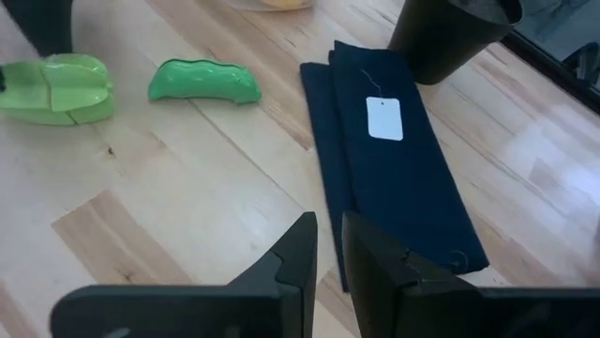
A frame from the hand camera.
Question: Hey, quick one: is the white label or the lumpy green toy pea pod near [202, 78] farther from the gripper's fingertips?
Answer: white label

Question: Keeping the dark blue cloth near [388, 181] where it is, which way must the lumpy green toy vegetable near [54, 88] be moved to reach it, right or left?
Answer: right

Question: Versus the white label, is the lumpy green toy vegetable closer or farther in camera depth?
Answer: closer

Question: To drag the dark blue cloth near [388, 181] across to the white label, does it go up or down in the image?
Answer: up

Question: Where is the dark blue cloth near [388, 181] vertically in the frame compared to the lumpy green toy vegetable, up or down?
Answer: down

